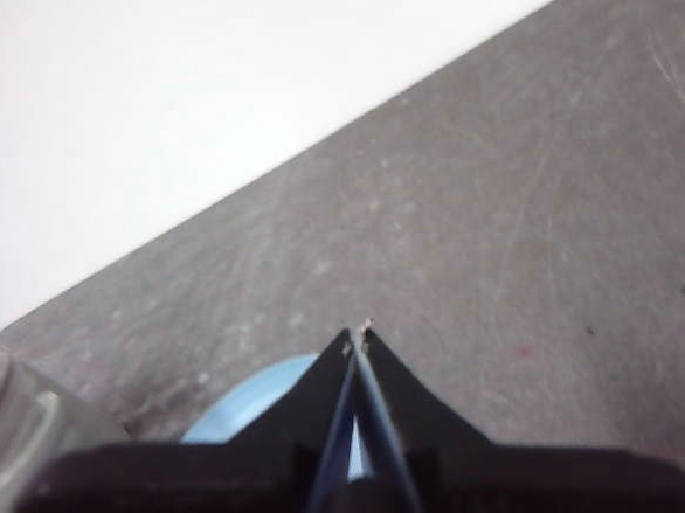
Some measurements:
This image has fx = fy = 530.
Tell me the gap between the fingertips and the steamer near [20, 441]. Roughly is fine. 28 cm.
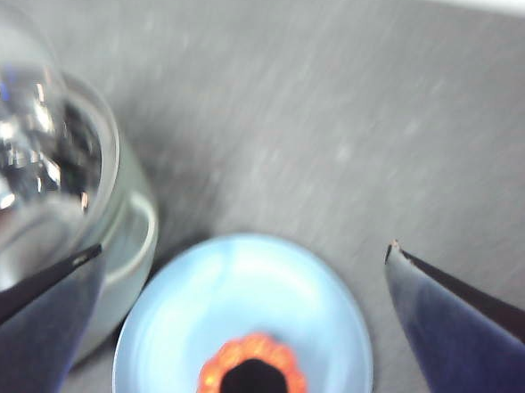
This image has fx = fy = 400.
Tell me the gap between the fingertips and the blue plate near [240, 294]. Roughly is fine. 24 cm.
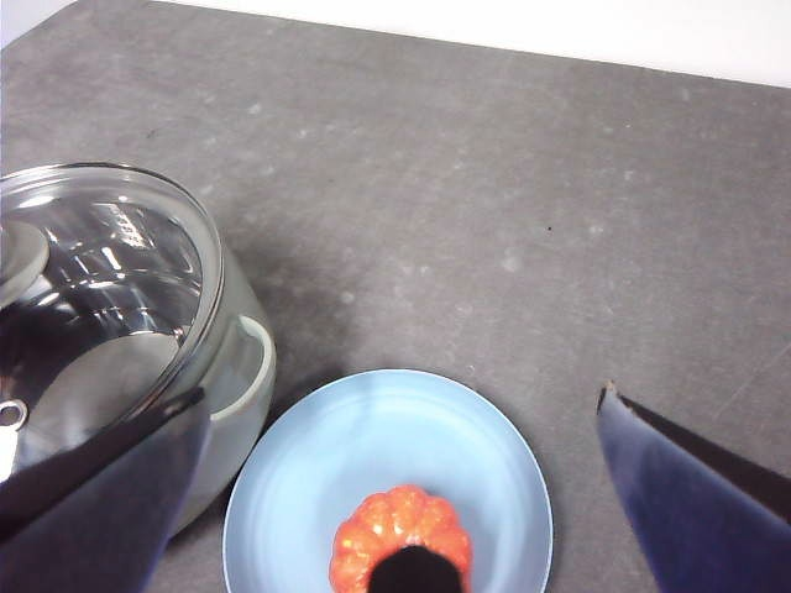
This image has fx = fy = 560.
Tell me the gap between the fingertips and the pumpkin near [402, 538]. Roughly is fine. 20 cm.
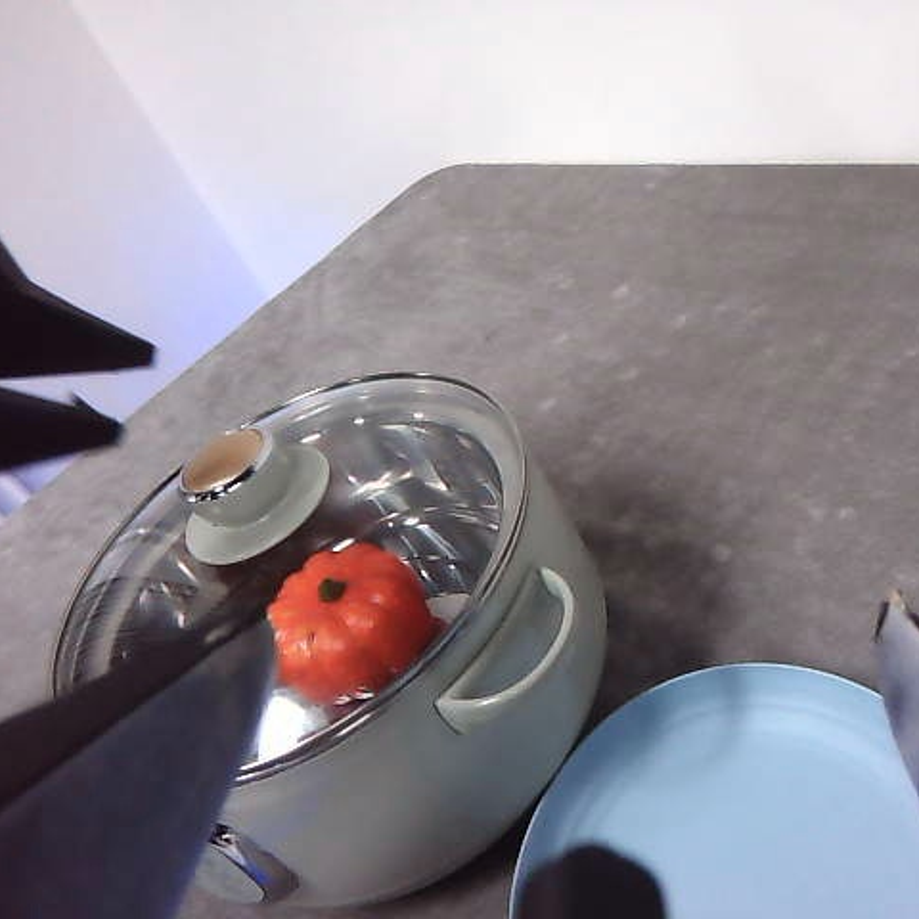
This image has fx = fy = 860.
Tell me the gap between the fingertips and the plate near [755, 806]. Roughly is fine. 30 cm.
